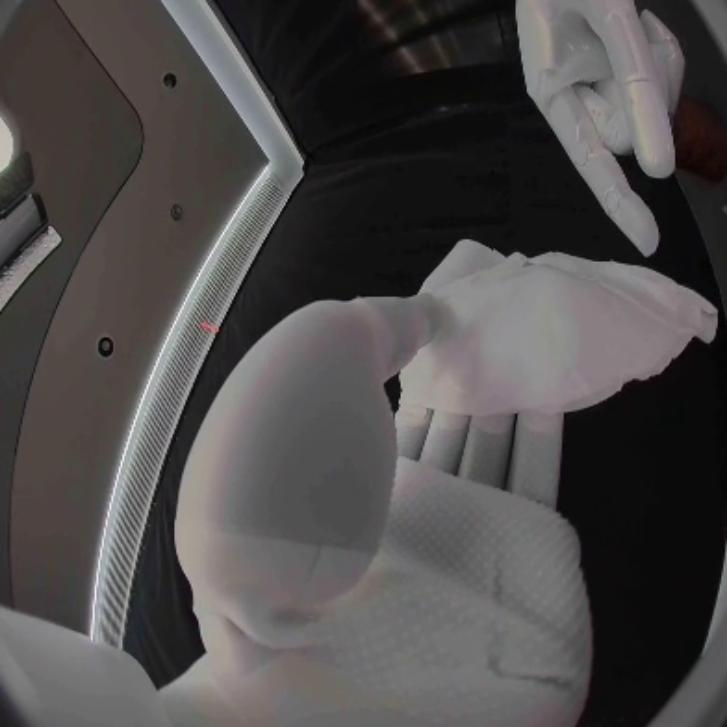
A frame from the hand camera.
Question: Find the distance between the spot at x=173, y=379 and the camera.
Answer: 108.6 cm or so.

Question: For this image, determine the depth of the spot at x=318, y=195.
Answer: Estimated at 120.9 cm.

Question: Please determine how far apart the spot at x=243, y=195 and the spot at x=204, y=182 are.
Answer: approx 23.2 cm

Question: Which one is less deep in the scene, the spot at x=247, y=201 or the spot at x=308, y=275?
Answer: Pretty sure it's the spot at x=308, y=275.

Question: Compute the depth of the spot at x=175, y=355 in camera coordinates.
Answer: That's 107.8 cm.

